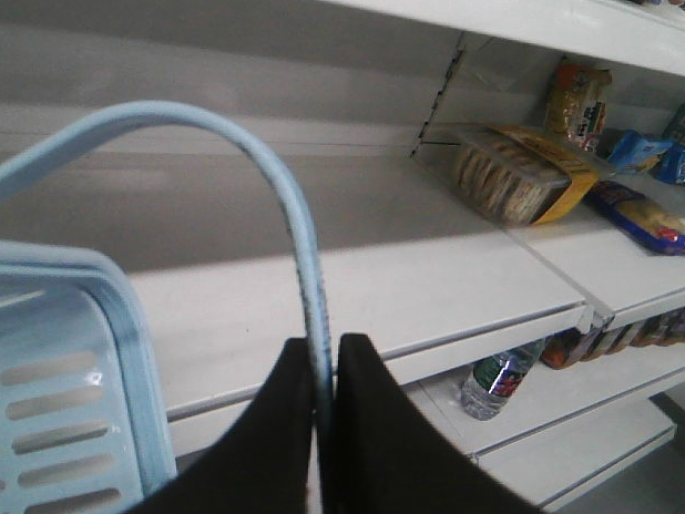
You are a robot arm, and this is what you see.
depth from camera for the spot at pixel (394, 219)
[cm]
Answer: 65.7 cm
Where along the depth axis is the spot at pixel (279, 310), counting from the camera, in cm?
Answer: 46.9 cm
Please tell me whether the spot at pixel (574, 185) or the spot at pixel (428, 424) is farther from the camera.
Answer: the spot at pixel (574, 185)
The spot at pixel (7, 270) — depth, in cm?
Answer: 20.0 cm
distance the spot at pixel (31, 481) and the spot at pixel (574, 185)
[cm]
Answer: 67.6 cm
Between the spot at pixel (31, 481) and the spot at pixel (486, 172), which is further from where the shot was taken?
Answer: the spot at pixel (486, 172)
